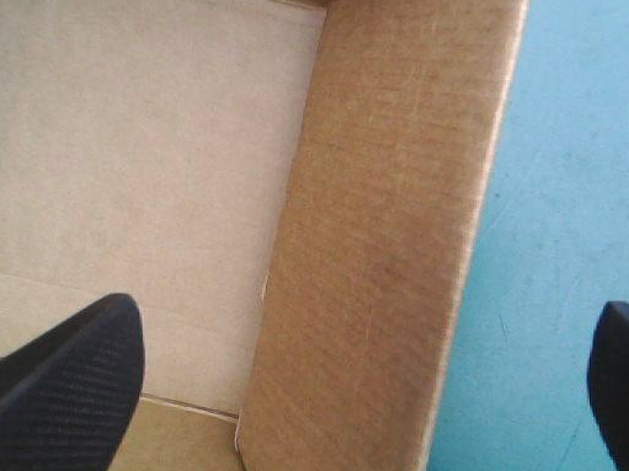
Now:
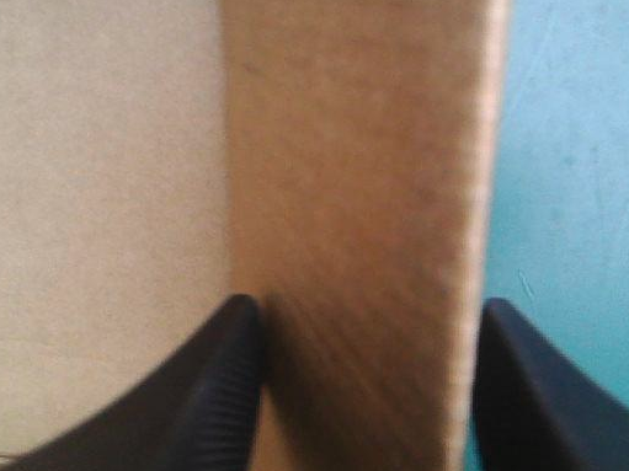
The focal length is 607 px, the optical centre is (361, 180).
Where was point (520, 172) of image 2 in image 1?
[508, 248]
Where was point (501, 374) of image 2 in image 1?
on the gripper
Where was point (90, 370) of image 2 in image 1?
[205, 336]
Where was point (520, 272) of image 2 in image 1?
[500, 315]
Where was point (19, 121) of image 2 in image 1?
[204, 166]
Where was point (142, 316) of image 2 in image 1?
[248, 304]
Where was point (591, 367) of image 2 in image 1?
[542, 391]
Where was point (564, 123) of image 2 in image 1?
[539, 221]
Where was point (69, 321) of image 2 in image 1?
[201, 299]
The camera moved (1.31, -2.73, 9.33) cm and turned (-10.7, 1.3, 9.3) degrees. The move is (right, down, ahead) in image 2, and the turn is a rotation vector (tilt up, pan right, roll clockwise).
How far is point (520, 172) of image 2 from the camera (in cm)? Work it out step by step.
Same point in image 1: (508, 248)
Lens distortion: small
Corrected for the turn = (508, 248) rotated by (10.7, -1.3, -9.3) degrees = (493, 111)
Parallax in y = 111 − 172 = -61 px
Pixels from centre = 111 − 180 = -69 px
Depth = (focal length × move down − pixels from centre × move ahead) ÷ parallax = (607 × (-2.73) − (-69) × 9.33) ÷ (-61) = (-1657.11 − (-643.77)) ÷ (-61) = -1013.34 ÷ (-61) = 16.6 cm
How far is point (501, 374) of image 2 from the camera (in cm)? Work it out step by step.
Same point in image 1: it moves with the camera, so can't triangulate
Depth by eye ≈ 9.9 cm
